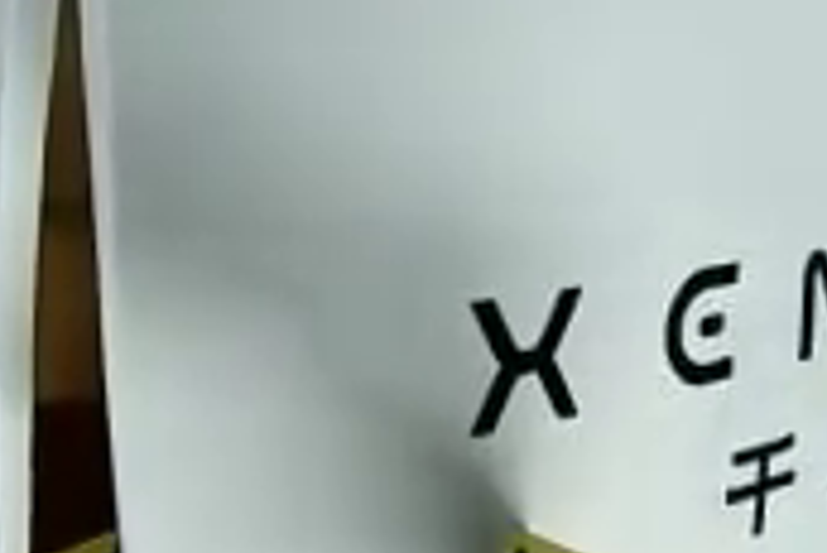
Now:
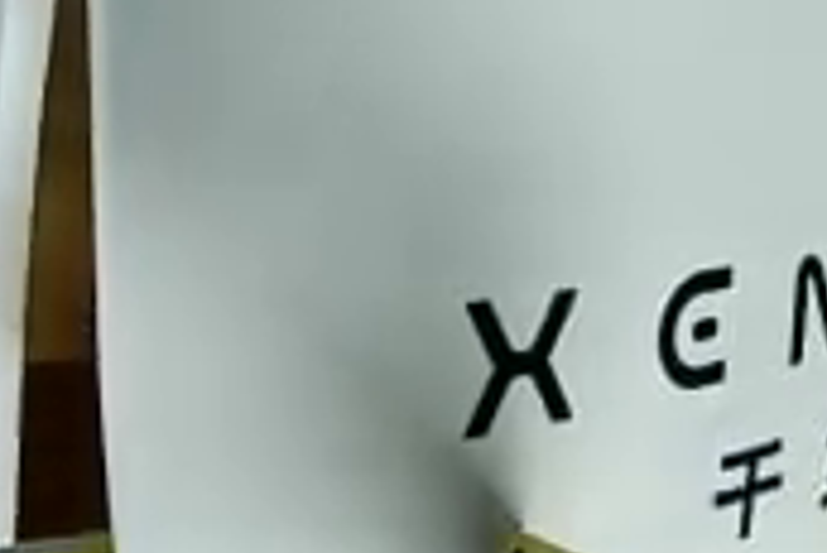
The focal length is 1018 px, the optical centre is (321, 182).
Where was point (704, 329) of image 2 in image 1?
moved
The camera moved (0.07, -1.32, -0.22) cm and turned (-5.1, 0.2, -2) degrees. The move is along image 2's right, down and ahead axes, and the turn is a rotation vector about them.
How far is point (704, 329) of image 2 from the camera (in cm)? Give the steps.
Same point in image 1: it moved, so can't triangulate
Estimated depth ≈ 12.2 cm
